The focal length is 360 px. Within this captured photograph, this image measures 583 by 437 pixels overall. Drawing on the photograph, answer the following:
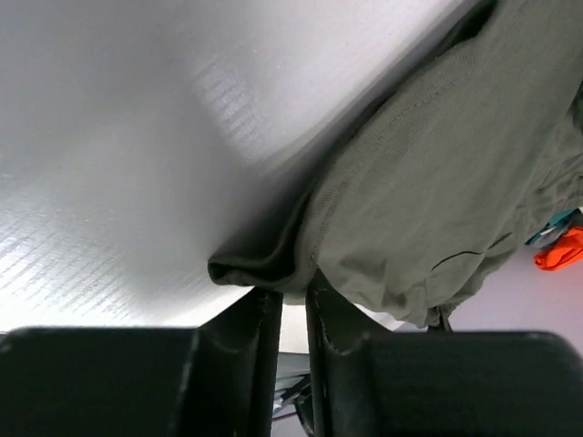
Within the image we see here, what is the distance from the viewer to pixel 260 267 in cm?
11.6

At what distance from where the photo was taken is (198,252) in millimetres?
109

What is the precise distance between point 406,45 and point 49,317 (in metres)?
0.119

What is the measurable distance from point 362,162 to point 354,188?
1.2cm

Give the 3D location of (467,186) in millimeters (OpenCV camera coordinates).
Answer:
(100, -17, 196)

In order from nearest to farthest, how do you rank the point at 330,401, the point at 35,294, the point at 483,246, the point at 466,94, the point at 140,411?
the point at 140,411, the point at 330,401, the point at 35,294, the point at 466,94, the point at 483,246

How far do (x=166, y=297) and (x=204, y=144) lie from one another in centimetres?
6.4

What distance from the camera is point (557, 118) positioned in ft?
0.617

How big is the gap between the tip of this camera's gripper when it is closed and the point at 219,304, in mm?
33

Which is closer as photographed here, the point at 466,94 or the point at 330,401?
the point at 330,401

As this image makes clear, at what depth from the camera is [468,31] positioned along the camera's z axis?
10.2 cm

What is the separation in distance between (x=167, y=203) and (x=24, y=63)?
4.2 cm

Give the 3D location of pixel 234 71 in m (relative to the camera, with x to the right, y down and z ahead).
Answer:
(-0.011, -0.028, 0.069)

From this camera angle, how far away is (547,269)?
2.397 ft

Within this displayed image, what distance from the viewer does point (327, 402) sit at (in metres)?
0.062

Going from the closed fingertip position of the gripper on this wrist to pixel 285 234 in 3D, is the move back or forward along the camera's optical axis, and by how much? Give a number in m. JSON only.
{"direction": "back", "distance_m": 0.034}

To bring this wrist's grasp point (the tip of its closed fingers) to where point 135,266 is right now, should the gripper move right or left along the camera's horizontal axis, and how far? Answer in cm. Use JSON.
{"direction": "left", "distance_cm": 4.1}

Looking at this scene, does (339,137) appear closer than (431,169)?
Yes

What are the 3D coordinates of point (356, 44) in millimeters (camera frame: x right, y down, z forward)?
(16, -40, 83)

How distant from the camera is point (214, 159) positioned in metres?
0.084

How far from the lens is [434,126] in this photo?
127 mm

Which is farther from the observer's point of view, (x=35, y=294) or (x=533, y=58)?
(x=533, y=58)

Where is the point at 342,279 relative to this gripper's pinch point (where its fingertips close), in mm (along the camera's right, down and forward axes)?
(28, 14, 27)

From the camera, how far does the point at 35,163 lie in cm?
6.1

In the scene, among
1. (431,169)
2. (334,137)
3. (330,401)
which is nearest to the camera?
(330,401)

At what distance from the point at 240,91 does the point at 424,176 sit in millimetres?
108

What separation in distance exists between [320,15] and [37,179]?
62 mm
